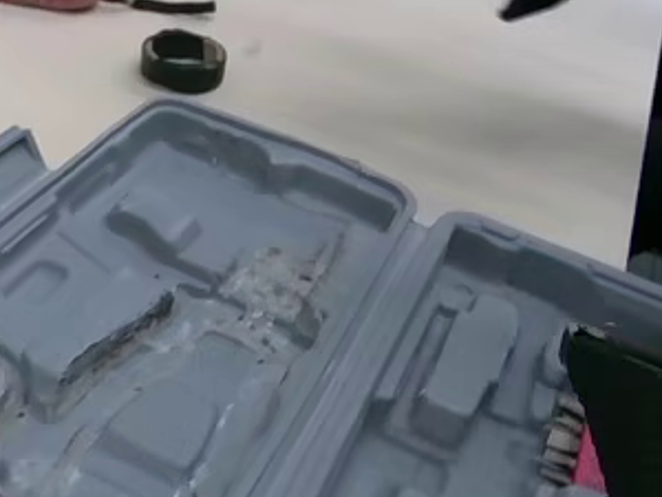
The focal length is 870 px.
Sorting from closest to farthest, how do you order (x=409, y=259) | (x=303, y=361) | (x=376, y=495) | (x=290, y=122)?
(x=376, y=495)
(x=303, y=361)
(x=409, y=259)
(x=290, y=122)

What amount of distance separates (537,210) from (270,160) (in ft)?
0.416

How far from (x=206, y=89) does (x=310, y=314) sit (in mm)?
175

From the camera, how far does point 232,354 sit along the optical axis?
0.277m

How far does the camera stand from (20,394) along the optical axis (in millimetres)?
241

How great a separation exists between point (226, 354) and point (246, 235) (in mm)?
63

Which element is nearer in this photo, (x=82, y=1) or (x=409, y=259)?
(x=409, y=259)

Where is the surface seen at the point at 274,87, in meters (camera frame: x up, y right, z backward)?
(0.082, -0.030, -0.448)

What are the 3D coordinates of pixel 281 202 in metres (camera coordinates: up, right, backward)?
(0.018, -0.021, -0.348)

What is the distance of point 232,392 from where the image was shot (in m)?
0.264

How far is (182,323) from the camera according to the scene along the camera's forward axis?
0.925 feet

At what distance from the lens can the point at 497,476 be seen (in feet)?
0.847

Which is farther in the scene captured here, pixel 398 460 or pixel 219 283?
pixel 219 283

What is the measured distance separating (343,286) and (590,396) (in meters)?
0.207

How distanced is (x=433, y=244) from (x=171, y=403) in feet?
0.399

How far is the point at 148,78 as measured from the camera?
16.79 inches

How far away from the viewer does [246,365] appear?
0.899 ft

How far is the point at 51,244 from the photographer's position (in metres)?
0.294

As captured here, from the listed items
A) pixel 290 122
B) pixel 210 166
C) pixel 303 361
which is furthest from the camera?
pixel 290 122

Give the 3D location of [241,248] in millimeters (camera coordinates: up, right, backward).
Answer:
(0, -33, -319)

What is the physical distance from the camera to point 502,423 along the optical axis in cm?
27.5

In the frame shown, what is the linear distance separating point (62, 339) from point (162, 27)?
0.867 ft

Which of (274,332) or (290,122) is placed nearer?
(274,332)
